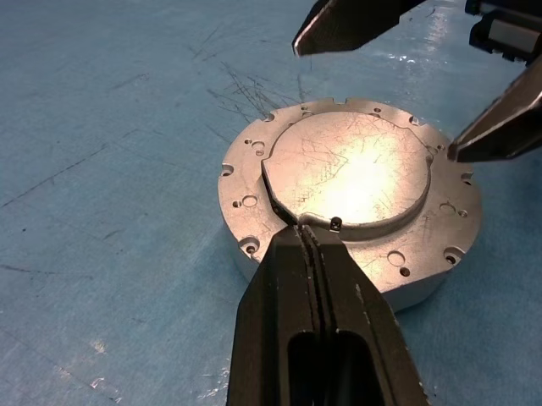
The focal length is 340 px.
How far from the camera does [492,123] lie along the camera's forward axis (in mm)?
86

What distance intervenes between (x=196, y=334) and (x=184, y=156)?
97 millimetres

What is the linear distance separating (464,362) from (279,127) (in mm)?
109

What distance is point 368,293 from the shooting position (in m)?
0.067

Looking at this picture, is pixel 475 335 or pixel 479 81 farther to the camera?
pixel 479 81

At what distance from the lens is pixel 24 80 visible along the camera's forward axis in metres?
0.230

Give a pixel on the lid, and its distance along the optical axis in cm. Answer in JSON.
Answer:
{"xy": [351, 173], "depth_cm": 11.5}

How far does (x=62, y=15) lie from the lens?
30.3cm

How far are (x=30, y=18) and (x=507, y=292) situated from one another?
408 mm

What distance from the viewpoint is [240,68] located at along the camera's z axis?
9.54 inches

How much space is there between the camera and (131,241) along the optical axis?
0.470 feet

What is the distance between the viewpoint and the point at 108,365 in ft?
0.363

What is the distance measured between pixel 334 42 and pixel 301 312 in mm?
110

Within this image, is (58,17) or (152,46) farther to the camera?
(58,17)

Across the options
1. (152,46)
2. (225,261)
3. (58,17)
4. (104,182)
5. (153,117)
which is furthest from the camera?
(58,17)

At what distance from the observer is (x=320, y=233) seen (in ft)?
0.319

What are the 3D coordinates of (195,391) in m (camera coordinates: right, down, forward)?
(-0.025, 0.060, 0.106)

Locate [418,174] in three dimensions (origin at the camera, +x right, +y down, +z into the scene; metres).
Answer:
(0.050, -0.011, 0.115)
